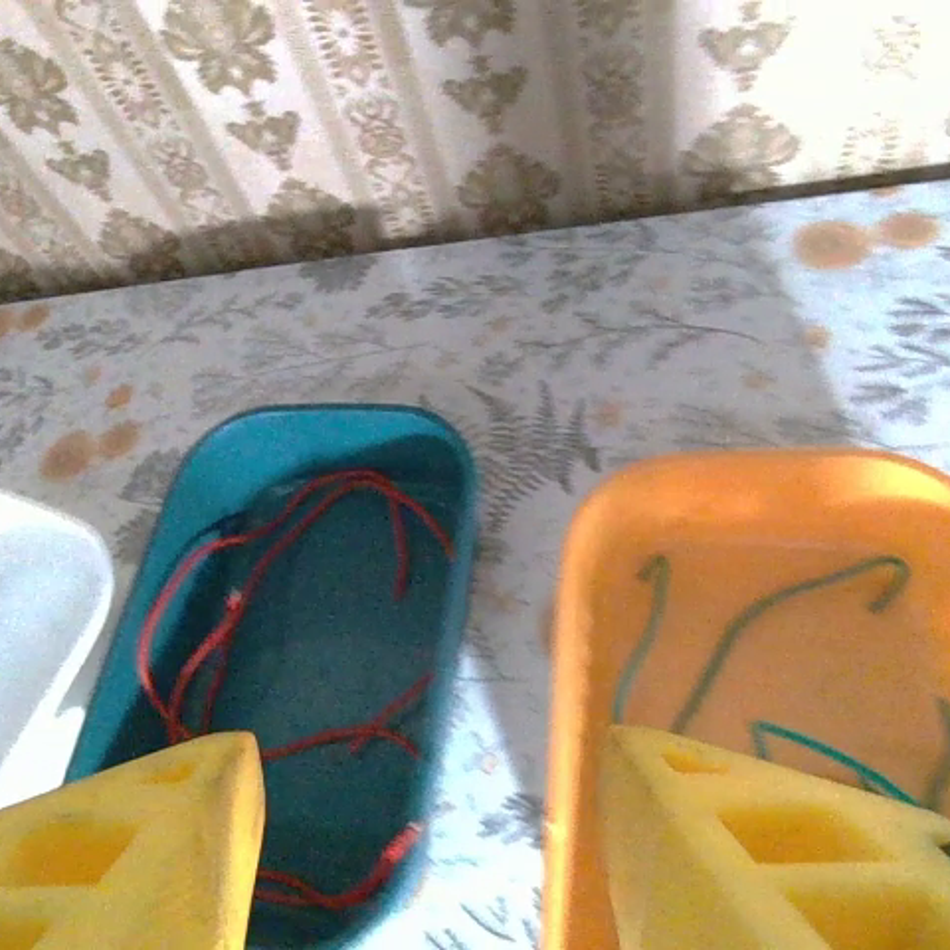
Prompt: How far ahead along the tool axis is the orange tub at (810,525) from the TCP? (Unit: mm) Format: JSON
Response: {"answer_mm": 232}

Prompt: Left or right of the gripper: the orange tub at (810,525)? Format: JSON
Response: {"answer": "right"}

